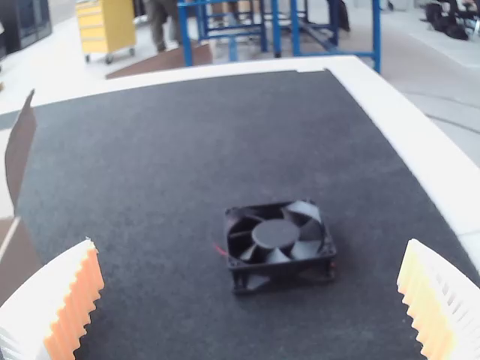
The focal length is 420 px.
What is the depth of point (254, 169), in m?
0.55
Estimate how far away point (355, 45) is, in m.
4.74
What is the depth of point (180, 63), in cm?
348.9
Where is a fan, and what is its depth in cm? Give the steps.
Pixel: (280, 244)
Edge pixels: (227, 251), (330, 239)
Span in the image = √((330 - 227)² + (251 - 239)²) = 104 px
Actual span ≈ 9.2 cm
Distance = focal length · actual span / span in the image = 420 · 9.2 / 104 = 37.2 cm
